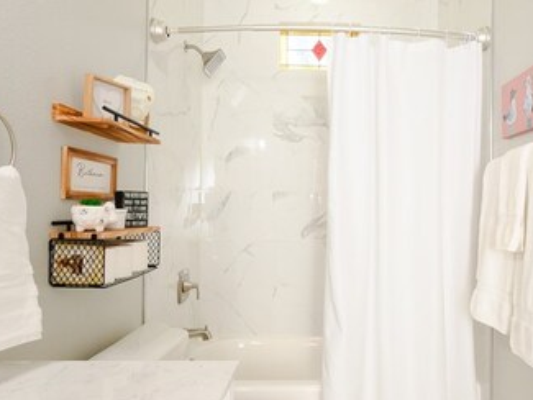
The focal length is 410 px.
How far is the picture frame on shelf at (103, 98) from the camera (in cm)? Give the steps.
Opposite edges: (82, 97), (130, 96)
Real size ≈ 14.0 cm
Apparent size = √((130 − 82)² + (97 − 96)²) = 48 px
Depth = focal length × real size / apparent size = 410 × 14.0 / 48 = 119.6 cm
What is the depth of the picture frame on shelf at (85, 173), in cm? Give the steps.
Opposite edges: (61, 173), (117, 173)
Real size ≈ 17.1 cm
Apparent size = 117 − 61 = 56 px
Depth = focal length × real size / apparent size = 410 × 17.1 / 56 = 125.2 cm
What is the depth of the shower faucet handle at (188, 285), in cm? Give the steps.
Opposite edges: (182, 270), (182, 303)
Real size ≈ 16.8 cm
Apparent size = 303 − 270 = 33 px
Depth = focal length × real size / apparent size = 410 × 16.8 / 33 = 208.7 cm
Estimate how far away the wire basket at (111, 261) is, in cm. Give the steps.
Opposite edges: (48, 261), (160, 255)
Real size ≈ 30.1 cm
Apparent size = √((160 − 48)² + (261 − 255)²) = 112 px
Depth = focal length × real size / apparent size = 410 × 30.1 / 112 = 110.2 cm
